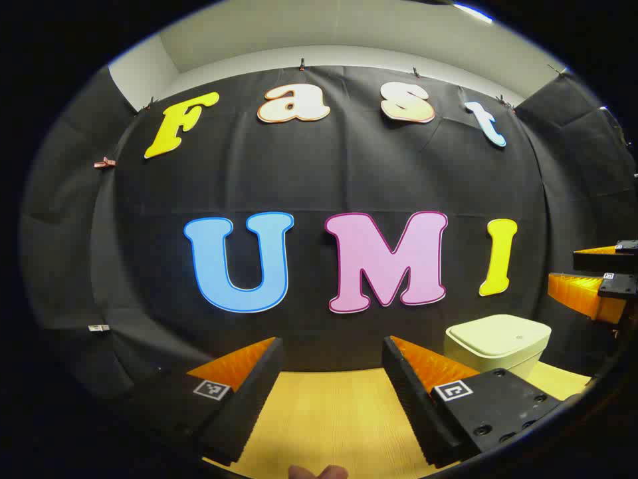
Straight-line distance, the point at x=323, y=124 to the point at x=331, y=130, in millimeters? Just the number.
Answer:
38
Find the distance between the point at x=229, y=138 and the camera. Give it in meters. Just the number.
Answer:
0.568
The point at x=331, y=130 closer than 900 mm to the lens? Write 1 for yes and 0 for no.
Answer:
1
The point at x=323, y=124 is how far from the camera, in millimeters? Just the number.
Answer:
569
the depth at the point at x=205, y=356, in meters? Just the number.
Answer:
0.569
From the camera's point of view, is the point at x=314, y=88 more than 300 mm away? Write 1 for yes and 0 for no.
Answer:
1
